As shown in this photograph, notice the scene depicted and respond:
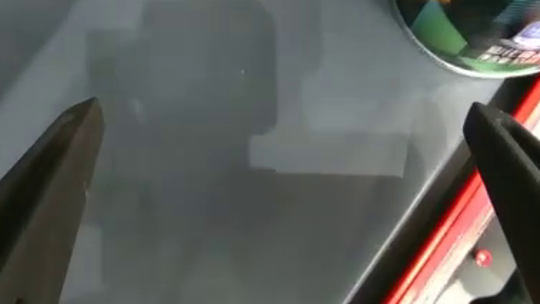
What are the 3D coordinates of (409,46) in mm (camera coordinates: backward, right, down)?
(-160, 47, -36)

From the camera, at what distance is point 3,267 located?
0.074 meters

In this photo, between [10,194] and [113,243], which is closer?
[10,194]

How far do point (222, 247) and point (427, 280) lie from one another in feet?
0.228

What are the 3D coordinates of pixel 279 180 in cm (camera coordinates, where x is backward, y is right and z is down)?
(-15.7, 0.3, 1.0)

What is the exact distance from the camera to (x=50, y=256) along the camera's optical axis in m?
0.093

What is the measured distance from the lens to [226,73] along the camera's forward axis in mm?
163

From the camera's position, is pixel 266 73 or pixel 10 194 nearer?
pixel 10 194

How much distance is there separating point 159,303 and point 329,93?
0.295 feet

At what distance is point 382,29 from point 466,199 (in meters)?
0.063

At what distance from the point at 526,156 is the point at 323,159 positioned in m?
0.064

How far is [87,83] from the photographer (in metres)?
0.167

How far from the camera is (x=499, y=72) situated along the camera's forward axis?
153 mm

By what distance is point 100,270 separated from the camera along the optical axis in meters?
0.159

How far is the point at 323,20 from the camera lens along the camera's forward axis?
16.3 cm

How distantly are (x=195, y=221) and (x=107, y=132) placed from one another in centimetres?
4.5

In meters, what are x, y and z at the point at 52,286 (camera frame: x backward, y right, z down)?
(-0.094, -0.044, 0.027)

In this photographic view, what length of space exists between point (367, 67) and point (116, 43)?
0.090 metres

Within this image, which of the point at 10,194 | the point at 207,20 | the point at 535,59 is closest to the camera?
the point at 10,194

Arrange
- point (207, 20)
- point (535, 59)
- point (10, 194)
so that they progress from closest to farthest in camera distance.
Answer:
point (10, 194) → point (535, 59) → point (207, 20)

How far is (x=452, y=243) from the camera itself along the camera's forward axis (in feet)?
0.527

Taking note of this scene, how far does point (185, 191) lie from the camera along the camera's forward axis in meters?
0.159
